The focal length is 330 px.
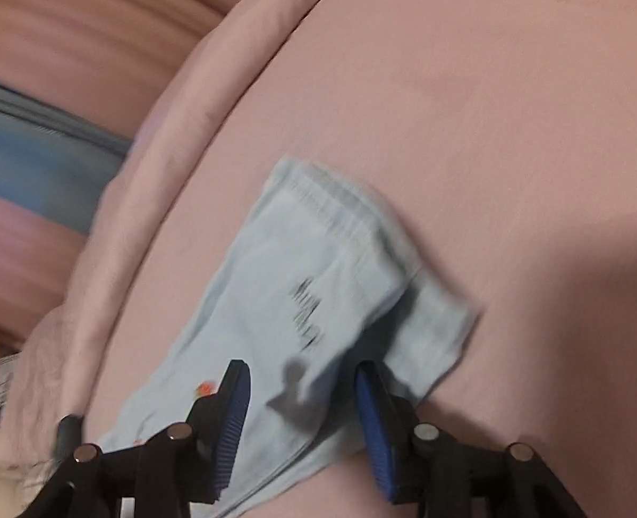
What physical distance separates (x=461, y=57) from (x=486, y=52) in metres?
0.02

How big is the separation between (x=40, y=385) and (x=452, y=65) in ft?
4.96

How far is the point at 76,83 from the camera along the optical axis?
2.939ft

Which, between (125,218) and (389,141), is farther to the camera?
(125,218)

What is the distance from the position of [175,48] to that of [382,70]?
1265 millimetres

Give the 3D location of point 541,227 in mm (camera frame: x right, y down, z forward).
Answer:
(88, -15, 105)

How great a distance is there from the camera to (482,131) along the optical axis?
14.2 centimetres

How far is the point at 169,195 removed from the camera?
525 mm

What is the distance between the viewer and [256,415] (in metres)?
0.15

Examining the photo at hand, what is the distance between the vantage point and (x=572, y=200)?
9.8 centimetres

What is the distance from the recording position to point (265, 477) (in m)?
0.13

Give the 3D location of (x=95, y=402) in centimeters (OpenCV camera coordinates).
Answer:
(-53.9, 33.2, 58.0)

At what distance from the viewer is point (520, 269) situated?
10.6cm

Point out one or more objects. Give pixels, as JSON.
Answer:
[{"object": "pants", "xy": [304, 312]}]

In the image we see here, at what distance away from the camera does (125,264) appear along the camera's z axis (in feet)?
1.80

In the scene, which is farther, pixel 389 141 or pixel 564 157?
pixel 389 141

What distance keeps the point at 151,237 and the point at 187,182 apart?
13.1cm

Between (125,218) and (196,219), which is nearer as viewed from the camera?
(196,219)
